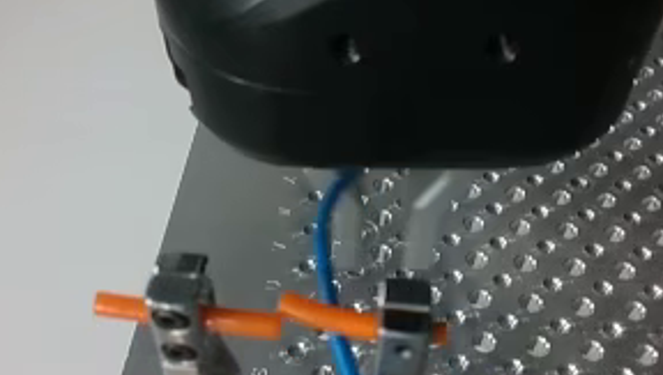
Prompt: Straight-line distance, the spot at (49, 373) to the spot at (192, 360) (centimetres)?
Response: 19.6 centimetres

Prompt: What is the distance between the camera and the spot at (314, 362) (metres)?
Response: 0.255 metres

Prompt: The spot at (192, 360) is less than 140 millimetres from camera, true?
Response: yes

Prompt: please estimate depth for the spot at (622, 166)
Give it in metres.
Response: 0.331 metres

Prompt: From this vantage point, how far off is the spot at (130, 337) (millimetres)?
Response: 265 millimetres

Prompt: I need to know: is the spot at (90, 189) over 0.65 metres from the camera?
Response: no

